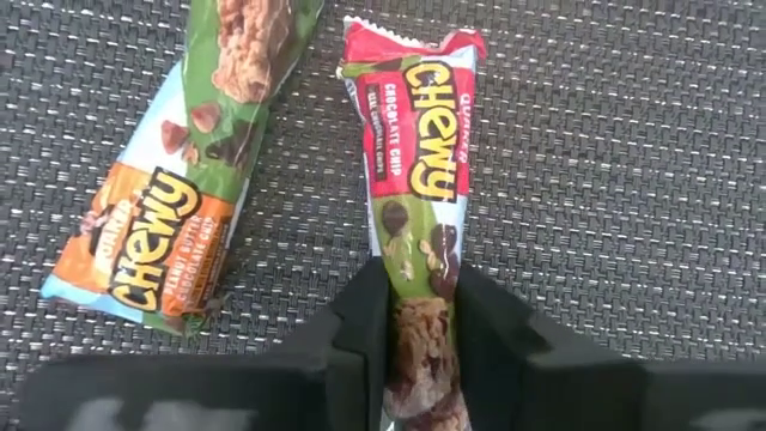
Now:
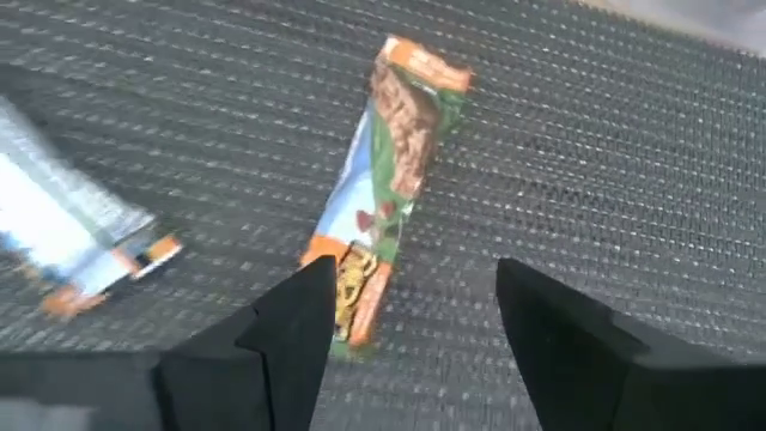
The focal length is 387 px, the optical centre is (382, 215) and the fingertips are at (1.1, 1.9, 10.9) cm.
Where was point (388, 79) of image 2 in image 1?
out of view
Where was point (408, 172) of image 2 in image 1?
[243, 61]
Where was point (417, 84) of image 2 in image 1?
out of view
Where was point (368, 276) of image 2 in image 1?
[185, 217]
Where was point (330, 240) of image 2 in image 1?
[126, 166]
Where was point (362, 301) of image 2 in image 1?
[176, 253]
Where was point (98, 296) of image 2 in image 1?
out of view
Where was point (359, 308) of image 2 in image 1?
[173, 264]
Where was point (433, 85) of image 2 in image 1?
out of view
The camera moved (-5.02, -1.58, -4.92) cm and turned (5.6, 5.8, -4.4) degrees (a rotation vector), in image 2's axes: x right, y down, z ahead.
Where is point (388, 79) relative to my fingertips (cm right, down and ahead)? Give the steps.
Same point in image 1: out of view, so can't triangulate
Depth ≈ 15.1 cm
Right of the camera = (x - centre x) * depth / focal length = (388 - 382) * 15.1 / 387 = 0.2 cm
Down from the camera = (y - centre y) * depth / focal length = (79 - 215) * 15.1 / 387 = -5.3 cm
From the fingertips = (right, down, depth) - fingertips = (0.2, -5.3, 15.1) - (1.1, 1.9, 10.9) = (-0.9, -7.2, 4.2) cm
Between the fingers? no
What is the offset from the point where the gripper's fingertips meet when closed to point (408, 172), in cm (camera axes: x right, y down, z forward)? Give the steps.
Same point in image 1: (243, 61)
Lens distortion: small
Without the rotation = (243, 61) rotated by (-5.6, -5.8, 4.4) degrees = (214, 86)
Parallax in x = 214 - 408 = -194 px
Pixels from centre = 214 - 382 = -168 px
Depth = (focal length * move right - pixels from centre * move ahead) / parallax = (387 * (-5.02) - (-168) * (-4.92)) / (-194) = (-1942.74 - 826.56) / (-194) = -2769.3 / (-194) = 14.3 cm
Right of the camera = (x - centre x) * depth / focal length = (408 - 382) * 14.3 / 387 = 1.0 cm
Down from the camera = (y - centre y) * depth / focal length = (172 - 215) * 14.3 / 387 = -1.6 cm
From the fingertips = (right, down, depth) - fingertips = (1.0, -1.6, 14.3) - (1.1, 1.9, 10.9) = (-0.1, -3.5, 3.4) cm
Between the fingers? no
